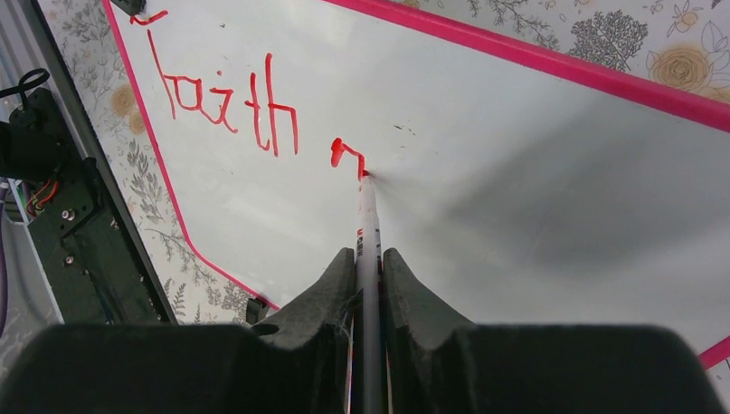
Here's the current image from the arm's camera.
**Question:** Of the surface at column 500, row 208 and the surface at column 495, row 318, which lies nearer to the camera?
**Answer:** surface at column 500, row 208

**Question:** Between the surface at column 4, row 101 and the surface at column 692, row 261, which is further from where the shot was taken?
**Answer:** surface at column 4, row 101

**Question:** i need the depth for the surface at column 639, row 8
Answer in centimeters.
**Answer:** 32.0

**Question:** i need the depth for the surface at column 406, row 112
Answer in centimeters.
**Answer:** 16.3

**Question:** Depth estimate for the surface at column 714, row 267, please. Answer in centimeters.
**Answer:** 13.6

